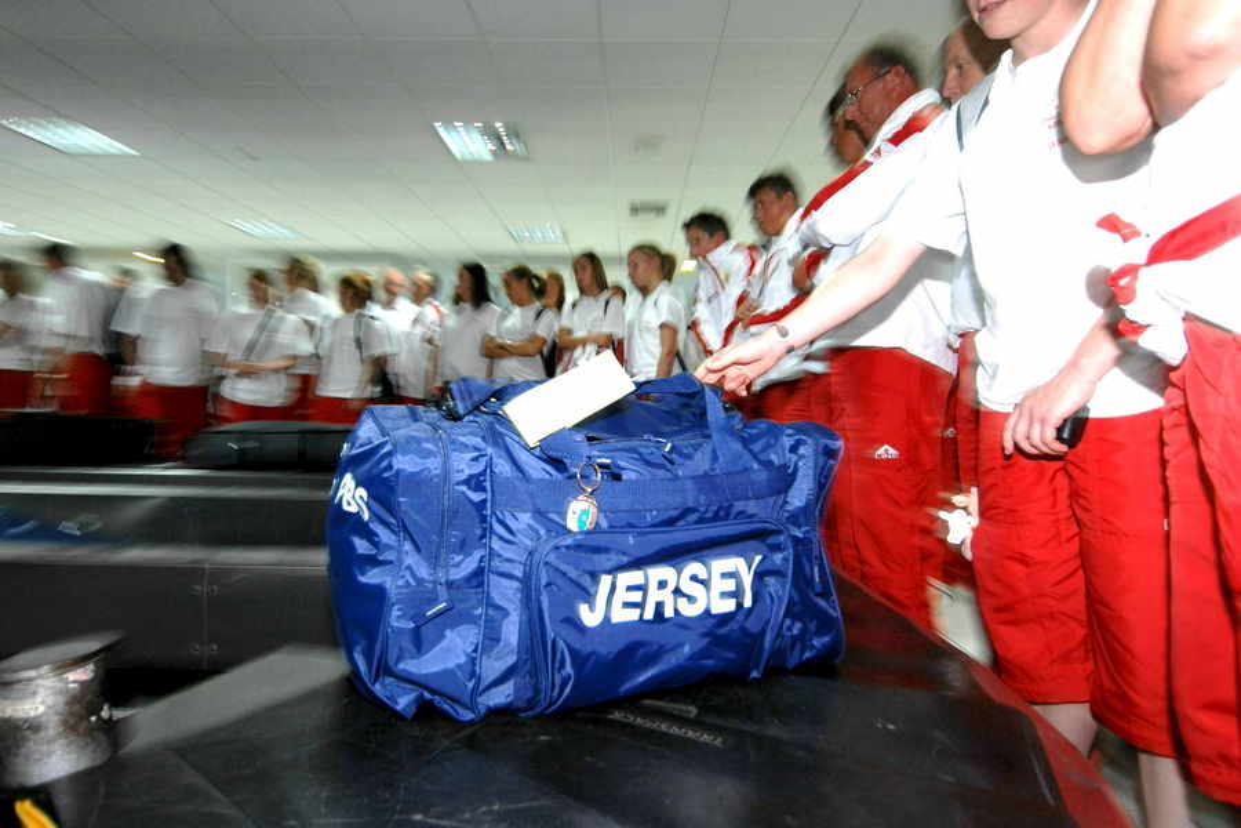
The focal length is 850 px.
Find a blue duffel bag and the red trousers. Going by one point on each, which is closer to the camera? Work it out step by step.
Blue duffel bag: at (575, 552), depth ≈ 112.6 cm
Red trousers: at (1078, 573), depth ≈ 132.9 cm
Comparison: 112.6 < 132.9
Answer: blue duffel bag
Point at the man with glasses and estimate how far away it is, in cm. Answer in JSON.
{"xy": [884, 348], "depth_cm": 209.4}
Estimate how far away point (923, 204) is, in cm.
151.6
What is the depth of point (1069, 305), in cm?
129.7
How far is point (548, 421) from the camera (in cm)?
114.7
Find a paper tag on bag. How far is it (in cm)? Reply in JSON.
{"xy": [568, 398], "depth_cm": 117.5}
